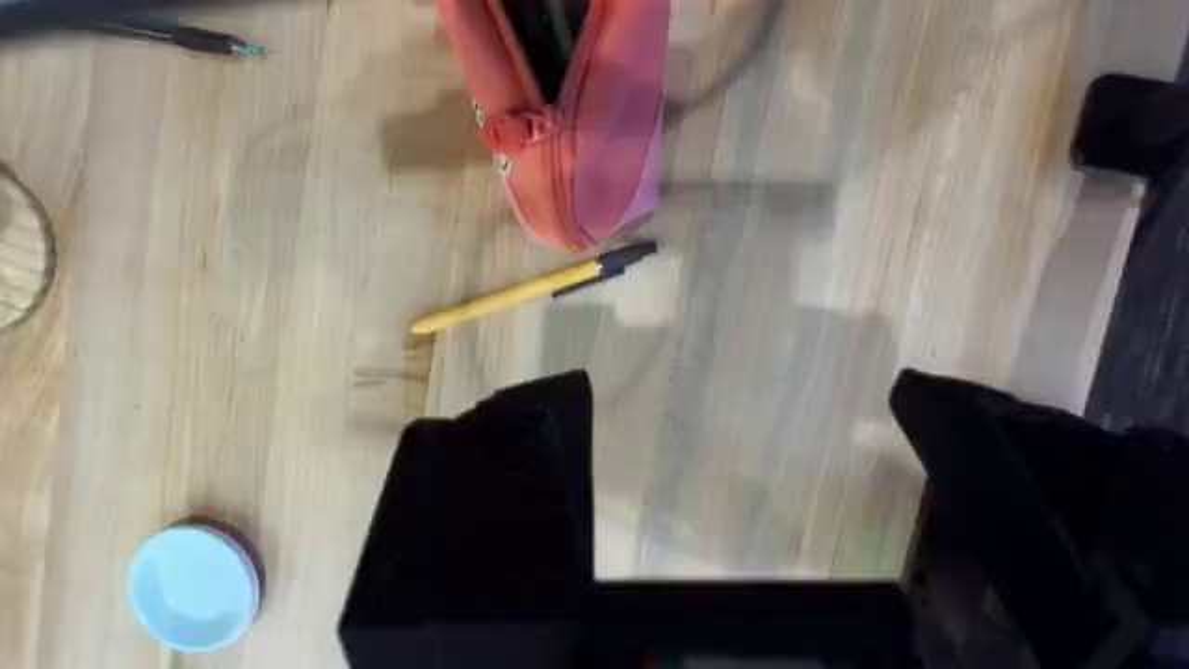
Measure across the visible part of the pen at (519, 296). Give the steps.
Real span: about 14.7 cm
Opposite edges: (412, 334), (656, 249)
Span in the image = sqrt((656 - 412)^2 + (334 - 249)^2) = 258 px
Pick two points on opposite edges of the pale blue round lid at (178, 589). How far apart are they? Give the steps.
Real span: about 8.3 cm
Opposite edges: (127, 589), (259, 589)
Span in the image = 259 - 127 = 132 px
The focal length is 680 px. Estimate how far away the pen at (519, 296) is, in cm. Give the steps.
Distance = focal length * real span / span in the image = 680 * 14.7 / 258 = 38.7 cm
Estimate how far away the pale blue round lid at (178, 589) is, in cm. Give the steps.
Distance = focal length * real span / span in the image = 680 * 8.3 / 132 = 42.8 cm
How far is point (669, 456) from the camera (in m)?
0.39
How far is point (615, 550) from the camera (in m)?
0.40
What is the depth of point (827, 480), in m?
0.38
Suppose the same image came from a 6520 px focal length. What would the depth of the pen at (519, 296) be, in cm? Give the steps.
Distance = focal length * real span / span in the image = 6520 * 14.7 / 258 = 371.5 cm
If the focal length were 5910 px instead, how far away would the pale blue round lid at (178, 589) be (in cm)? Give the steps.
Distance = focal length * real span / span in the image = 5910 * 8.3 / 132 = 371.6 cm
